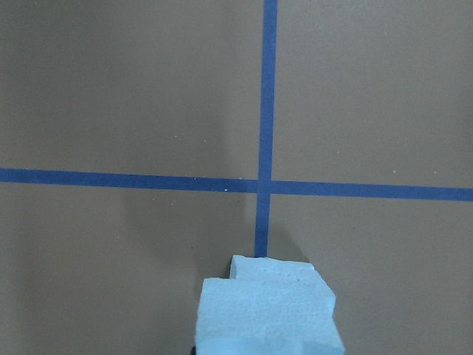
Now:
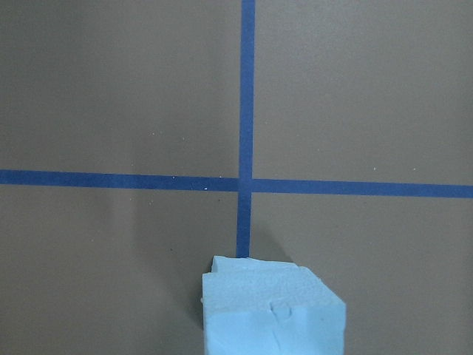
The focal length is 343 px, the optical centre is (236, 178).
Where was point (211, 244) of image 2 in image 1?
[231, 243]
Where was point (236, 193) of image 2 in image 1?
[255, 194]
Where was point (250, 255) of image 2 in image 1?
[268, 255]
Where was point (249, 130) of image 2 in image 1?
[269, 133]
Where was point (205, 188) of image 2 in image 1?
[225, 190]
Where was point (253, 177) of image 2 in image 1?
[272, 178]
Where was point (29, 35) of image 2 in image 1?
[55, 40]
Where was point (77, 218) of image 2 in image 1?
[104, 216]
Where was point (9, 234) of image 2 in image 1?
[41, 230]
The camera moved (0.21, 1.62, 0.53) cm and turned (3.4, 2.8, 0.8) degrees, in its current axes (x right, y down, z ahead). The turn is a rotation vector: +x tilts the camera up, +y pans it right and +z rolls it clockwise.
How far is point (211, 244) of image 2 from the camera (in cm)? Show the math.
Match in image 1: (231, 243)
Lens distortion: small
With the camera's turn undone = (231, 243) rotated by (-3.4, -2.8, -0.8) degrees = (215, 265)
Shift in y = 265 − 244 = 21 px
Pixels from centre = 265 − 178 = 87 px
Depth = (focal length × move down − pixels from centre × move ahead) / shift = (343 × 1.62 − 87 × 0.53) / 21 = (555.66 − 46.11) / 21 = 509.55 / 21 = 24.3 cm
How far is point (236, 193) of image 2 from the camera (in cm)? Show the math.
Match in image 1: (255, 194)
Lens distortion: small
With the camera's turn undone = (255, 194) rotated by (-3.4, -2.8, -0.8) degrees = (239, 214)
Shift in y = 214 − 193 = 21 px
Pixels from centre = 214 − 178 = 36 px
Depth = (focal length × move down − pixels from centre × move ahead) / shift = (343 × 1.62 − 36 × 0.53) / 21 = (555.66 − 19.08) / 21 = 536.58 / 21 = 25.6 cm
